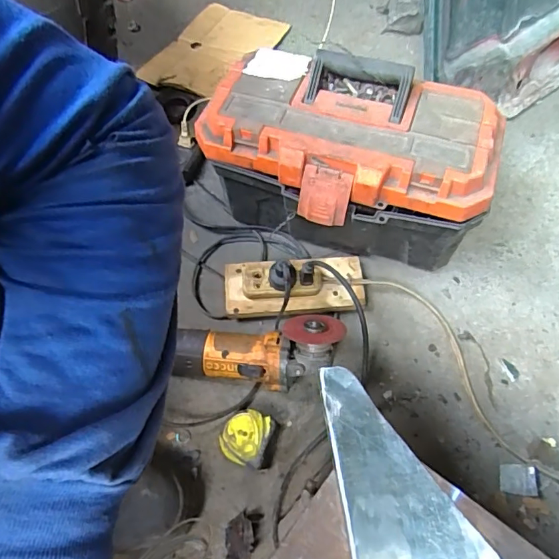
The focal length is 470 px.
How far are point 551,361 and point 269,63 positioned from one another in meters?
0.57

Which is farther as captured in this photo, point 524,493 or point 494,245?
point 494,245

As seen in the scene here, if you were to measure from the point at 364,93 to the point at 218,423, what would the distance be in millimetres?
480

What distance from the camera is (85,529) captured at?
0.20 m

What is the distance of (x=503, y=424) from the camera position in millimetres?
593

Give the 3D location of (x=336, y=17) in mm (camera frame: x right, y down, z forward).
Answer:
(132, -602, 1081)

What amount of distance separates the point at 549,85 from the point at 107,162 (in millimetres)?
954

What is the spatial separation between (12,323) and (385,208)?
464 millimetres

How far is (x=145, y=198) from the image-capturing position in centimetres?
24.0

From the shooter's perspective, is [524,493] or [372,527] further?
[524,493]

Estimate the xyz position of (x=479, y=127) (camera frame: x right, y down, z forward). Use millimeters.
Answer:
(251, -190, 578)

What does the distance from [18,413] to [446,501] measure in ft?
0.94

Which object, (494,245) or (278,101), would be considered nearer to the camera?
(278,101)

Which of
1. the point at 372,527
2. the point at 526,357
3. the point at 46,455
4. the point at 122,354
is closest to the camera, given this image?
the point at 46,455

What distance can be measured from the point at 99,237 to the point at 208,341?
0.41 meters

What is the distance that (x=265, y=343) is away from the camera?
593 millimetres

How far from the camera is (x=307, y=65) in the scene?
2.144 feet

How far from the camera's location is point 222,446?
578mm

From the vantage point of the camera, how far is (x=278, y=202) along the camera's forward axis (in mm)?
676

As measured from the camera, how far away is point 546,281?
2.279 ft

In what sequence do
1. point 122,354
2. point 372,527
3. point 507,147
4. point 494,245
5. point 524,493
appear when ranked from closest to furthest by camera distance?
point 122,354
point 372,527
point 524,493
point 494,245
point 507,147

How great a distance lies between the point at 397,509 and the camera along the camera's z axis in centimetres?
32.9

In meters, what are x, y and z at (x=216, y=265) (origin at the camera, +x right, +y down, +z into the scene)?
(-0.099, -0.023, 0.753)
